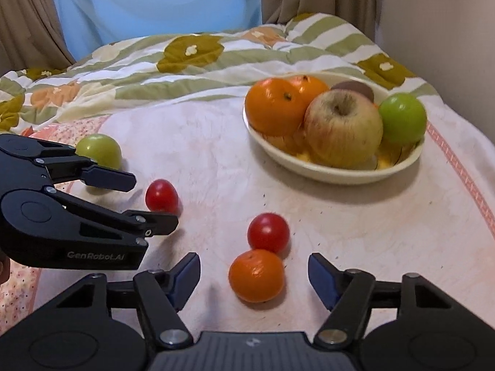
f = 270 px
**Suppose someone exchanges the positions of the red cherry tomato near [269, 231] and the green apple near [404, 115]; where would the green apple sit relative to the red cherry tomato near [269, 231] in the photo, right or left?
A) right
B) left**
B

**Which way should the camera turn, right or left, for the green apple to still be visible after whatever is at the centre of the current view has left the frame?
A) left
B) right**
B

**If the photo is cropped starting at the lower edge, would the small orange fruit near [257, 272] be removed before the green apple?
A) yes
B) no**
A

